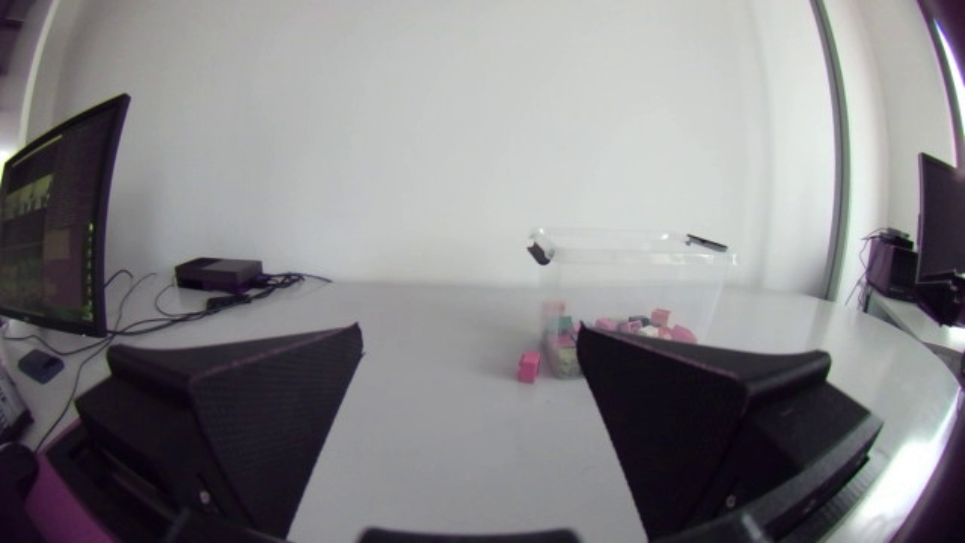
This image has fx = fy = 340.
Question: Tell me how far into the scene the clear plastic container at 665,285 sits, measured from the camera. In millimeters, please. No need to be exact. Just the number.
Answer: 373

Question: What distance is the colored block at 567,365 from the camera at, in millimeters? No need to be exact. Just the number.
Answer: 411

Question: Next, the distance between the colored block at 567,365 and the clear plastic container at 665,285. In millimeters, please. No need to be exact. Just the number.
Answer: 162

